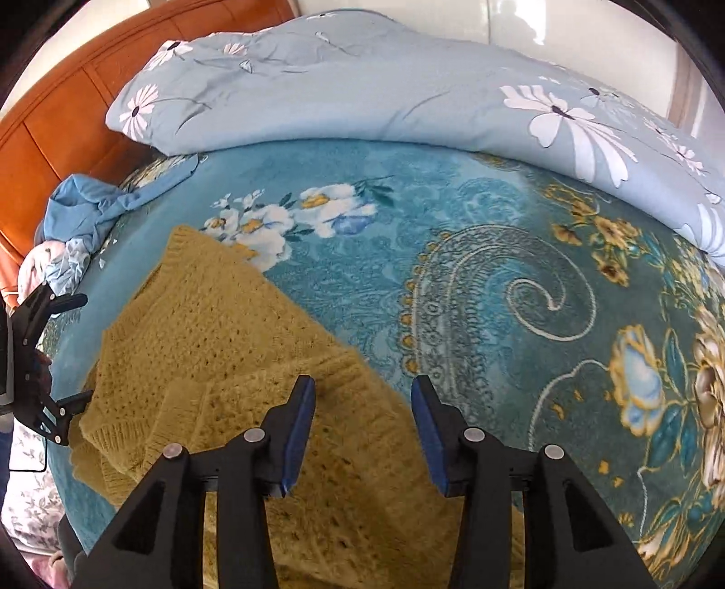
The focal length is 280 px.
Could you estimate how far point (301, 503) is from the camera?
0.117 metres

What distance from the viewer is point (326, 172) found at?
0.351 metres

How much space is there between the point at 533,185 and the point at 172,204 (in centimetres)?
61.1

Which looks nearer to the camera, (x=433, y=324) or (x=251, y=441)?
(x=251, y=441)

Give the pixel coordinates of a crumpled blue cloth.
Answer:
[86,204]

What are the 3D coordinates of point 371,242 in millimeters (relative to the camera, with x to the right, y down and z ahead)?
(9, -66, 256)

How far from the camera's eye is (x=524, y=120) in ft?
0.837

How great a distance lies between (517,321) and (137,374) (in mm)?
324

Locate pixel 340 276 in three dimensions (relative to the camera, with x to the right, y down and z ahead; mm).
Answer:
(-18, -31, 240)

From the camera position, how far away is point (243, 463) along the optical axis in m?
0.065

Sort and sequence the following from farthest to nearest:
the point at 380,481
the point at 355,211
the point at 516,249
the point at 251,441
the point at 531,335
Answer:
the point at 355,211 > the point at 516,249 > the point at 531,335 > the point at 380,481 > the point at 251,441

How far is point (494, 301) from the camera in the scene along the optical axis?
198 mm

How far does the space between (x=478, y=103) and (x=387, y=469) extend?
0.455 metres

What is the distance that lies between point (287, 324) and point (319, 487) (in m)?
0.113

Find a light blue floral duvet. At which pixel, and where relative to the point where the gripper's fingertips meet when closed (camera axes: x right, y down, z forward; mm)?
(362, 91), offset (1, -447, 268)

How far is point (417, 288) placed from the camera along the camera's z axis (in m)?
0.217

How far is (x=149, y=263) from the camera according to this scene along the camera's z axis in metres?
0.332

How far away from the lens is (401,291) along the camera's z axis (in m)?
0.218

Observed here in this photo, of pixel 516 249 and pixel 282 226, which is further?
pixel 282 226

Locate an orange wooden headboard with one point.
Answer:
(50, 118)
